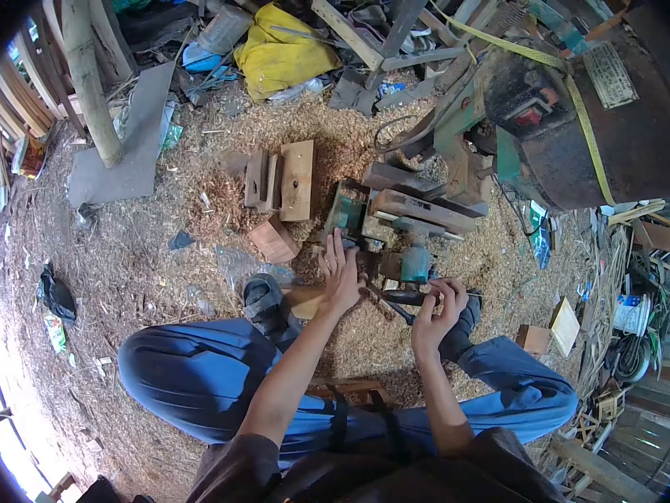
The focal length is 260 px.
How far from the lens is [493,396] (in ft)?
1.38

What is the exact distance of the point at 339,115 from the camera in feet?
2.18

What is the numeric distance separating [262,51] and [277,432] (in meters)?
0.92

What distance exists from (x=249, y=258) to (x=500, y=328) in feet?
2.95

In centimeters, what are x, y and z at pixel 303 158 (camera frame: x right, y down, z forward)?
(-7.8, -22.9, 60.9)

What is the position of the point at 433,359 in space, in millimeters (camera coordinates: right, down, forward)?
(166, 182, 386)

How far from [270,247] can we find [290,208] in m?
0.11

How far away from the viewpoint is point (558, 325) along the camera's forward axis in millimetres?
806

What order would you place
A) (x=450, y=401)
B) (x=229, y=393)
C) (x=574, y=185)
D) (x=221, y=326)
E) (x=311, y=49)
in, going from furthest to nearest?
1. (x=311, y=49)
2. (x=221, y=326)
3. (x=450, y=401)
4. (x=229, y=393)
5. (x=574, y=185)

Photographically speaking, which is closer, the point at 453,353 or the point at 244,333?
the point at 244,333

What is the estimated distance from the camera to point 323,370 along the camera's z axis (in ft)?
2.33

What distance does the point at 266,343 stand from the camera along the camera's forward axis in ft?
1.87

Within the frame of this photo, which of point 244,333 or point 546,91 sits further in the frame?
point 244,333

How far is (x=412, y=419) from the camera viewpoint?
41.0 cm

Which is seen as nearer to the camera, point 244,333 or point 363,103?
point 244,333

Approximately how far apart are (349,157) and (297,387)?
21.15 inches

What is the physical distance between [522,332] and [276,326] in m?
0.90

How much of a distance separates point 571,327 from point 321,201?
1333 millimetres

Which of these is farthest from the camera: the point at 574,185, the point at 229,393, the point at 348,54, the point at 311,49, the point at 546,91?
the point at 348,54

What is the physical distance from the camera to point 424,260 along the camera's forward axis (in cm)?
47.7

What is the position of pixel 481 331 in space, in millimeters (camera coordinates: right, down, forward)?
(516, 281, 776)

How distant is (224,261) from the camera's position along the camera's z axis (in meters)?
0.65

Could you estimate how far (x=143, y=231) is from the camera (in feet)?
2.09
